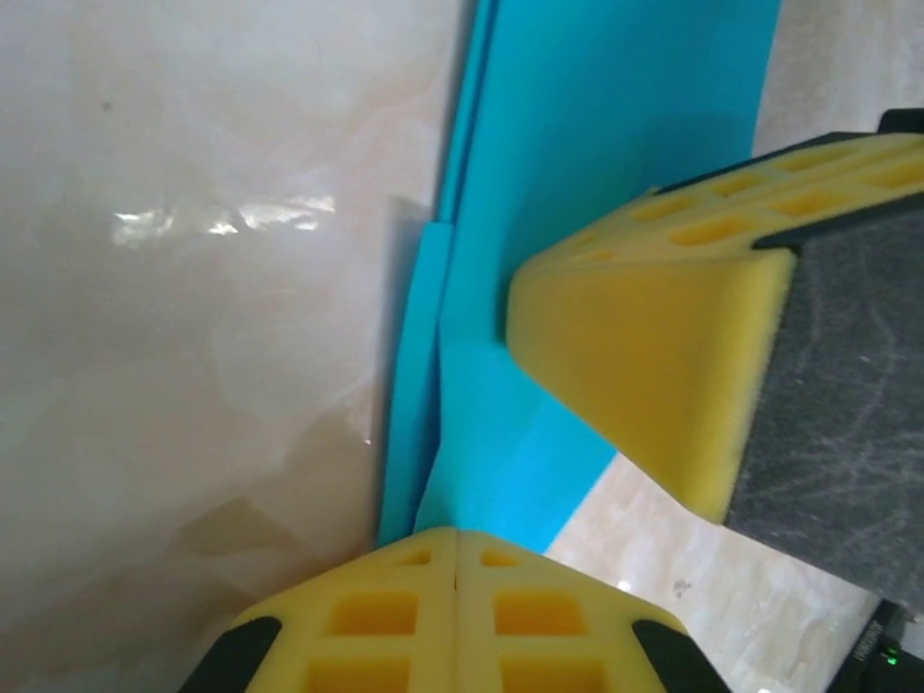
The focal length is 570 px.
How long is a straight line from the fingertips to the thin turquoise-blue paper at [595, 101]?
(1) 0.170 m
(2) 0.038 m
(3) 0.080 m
3

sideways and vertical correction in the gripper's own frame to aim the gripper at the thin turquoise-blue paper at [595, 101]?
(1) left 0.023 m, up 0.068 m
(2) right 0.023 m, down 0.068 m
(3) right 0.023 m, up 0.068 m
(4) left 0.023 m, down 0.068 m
3

